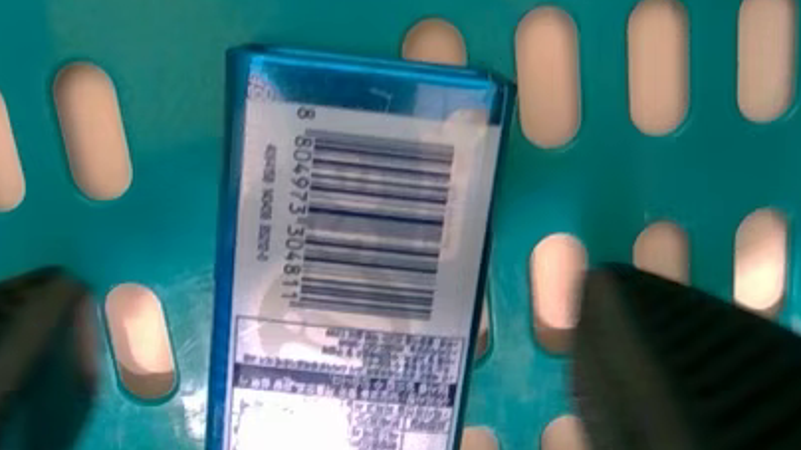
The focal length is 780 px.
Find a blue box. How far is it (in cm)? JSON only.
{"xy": [353, 314], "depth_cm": 11.4}
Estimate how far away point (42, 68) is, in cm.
12.3
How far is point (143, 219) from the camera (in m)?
0.131
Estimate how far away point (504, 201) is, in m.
0.131
